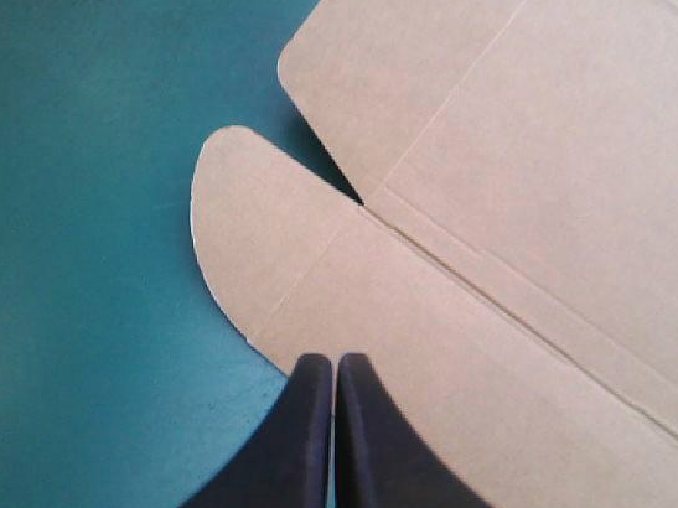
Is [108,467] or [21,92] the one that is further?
[21,92]

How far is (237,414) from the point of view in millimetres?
324

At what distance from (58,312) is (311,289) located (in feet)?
0.461

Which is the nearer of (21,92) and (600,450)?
(600,450)

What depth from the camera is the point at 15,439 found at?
31.7 centimetres

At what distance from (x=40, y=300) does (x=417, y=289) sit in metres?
0.211

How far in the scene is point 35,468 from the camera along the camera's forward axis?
31.2 cm

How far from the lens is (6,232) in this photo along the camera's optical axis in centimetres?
35.5

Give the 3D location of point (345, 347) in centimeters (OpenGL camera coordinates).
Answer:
(0.3, -5.1, -33.3)

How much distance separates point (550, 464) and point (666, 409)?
65mm

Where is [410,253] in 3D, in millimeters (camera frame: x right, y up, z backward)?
(41, 0, -353)

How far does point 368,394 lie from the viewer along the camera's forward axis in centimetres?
10.1

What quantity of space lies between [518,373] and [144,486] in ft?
0.661

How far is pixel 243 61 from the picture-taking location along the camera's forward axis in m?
0.400

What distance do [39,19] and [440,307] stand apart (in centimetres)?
32.5

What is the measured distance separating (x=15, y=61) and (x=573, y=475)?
41.1 centimetres

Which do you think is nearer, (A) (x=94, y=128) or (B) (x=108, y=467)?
(B) (x=108, y=467)

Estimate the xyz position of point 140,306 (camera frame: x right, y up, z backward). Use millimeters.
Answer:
(-111, -29, -343)

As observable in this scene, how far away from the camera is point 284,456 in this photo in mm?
82

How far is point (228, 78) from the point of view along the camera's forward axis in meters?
0.395

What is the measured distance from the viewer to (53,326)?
337mm
